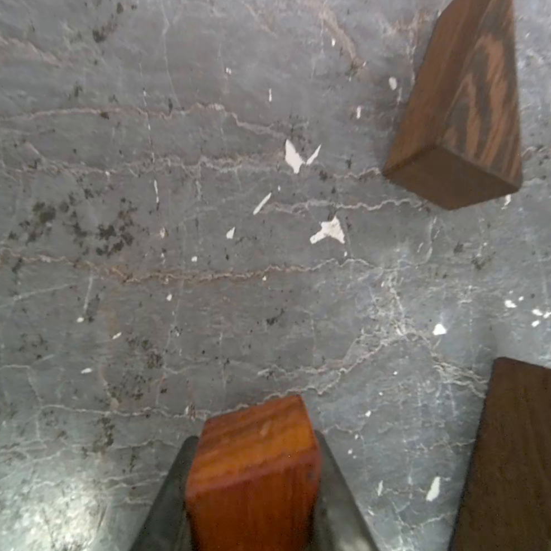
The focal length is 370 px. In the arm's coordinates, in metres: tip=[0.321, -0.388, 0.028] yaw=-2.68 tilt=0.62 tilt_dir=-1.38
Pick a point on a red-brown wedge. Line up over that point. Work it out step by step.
Red-brown wedge: pixel (252, 507)
Going straight down, the gripper lands at: (253, 460)
Error right in the image ≈ -0.006 m
Error up in the image ≈ 0.004 m
Image right, in the arm's axes = (cos(yaw), sin(yaw)) = (cos(-2.68), sin(-2.68)) = (-0.895, -0.445)
Image up, in the arm's axes = (-sin(yaw), cos(yaw)) = (0.445, -0.895)
Move = error right × image right + error up × image up = -0.006 × (-0.895, -0.445) + 0.004 × (0.445, -0.895) = (0.007, -0.001) m
New position = tip + move = (0.321, -0.388) + (0.007, -0.001) = (0.328, -0.389) m
Length of the move = √(0.007² + (-0.001)²) = 0.007 m
Lined up before moving (within 0.02 m)? 0.007 < 0.02, so yes
